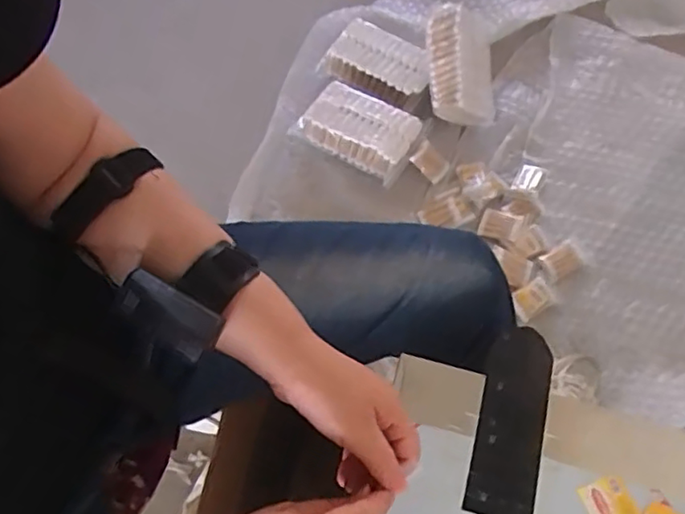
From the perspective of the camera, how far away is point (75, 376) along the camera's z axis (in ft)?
1.383

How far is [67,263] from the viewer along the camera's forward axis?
0.419 meters

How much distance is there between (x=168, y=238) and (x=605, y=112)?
3.462ft

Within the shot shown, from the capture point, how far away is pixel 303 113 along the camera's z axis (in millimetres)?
1162

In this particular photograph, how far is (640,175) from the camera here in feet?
3.776

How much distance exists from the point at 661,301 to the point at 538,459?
0.632 meters

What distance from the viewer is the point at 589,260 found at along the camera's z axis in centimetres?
108.8

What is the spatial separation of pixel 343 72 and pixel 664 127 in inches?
25.23

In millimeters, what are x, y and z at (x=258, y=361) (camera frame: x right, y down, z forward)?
(-58, 72, 414)

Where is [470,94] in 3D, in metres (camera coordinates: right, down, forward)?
(0.240, -0.304, 1.131)

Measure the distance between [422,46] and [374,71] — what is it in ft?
0.347

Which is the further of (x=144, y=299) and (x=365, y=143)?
(x=365, y=143)

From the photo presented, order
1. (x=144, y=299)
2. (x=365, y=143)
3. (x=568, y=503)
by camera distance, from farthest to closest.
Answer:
(x=365, y=143), (x=568, y=503), (x=144, y=299)

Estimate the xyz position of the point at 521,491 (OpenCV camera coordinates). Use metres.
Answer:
(0.158, 0.208, 0.536)

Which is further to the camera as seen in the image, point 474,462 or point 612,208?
point 612,208

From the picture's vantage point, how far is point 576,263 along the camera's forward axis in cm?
108.8

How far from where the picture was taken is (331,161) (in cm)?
117.1

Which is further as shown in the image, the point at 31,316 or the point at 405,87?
the point at 405,87

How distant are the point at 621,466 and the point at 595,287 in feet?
1.903

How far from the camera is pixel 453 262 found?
0.615 metres

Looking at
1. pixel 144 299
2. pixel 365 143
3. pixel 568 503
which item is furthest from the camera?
pixel 365 143

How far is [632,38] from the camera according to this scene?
1255 mm

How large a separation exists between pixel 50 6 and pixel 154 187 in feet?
0.436
